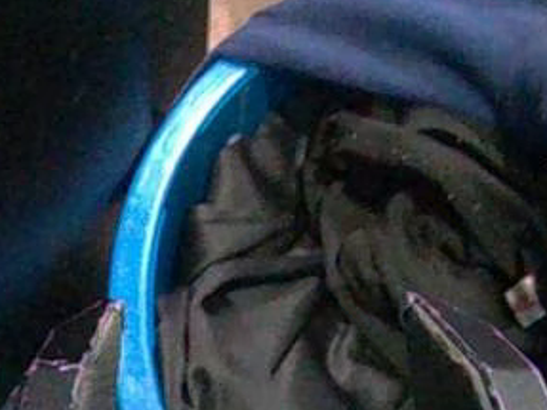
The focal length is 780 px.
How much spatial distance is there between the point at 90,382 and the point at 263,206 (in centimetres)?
22.7

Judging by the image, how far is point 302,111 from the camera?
1.068 feet

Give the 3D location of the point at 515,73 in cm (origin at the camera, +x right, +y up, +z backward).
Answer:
(8.1, 4.4, -27.8)

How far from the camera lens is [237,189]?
1.006 ft

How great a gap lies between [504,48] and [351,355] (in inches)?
4.70

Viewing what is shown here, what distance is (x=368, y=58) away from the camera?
291mm

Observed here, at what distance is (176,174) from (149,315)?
0.056m

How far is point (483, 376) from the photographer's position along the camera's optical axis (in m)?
0.089

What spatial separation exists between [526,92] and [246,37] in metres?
0.101

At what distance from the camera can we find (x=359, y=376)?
0.921 feet

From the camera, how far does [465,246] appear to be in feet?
0.932

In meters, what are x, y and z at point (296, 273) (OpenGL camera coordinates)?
(0.008, -0.026, -0.297)

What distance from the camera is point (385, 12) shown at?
0.951ft

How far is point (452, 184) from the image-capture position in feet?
0.909

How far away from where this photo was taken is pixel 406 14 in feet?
0.945

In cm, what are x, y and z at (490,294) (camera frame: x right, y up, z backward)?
(7.4, -3.2, -28.2)

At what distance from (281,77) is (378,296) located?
0.307ft

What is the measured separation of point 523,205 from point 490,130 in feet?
0.094
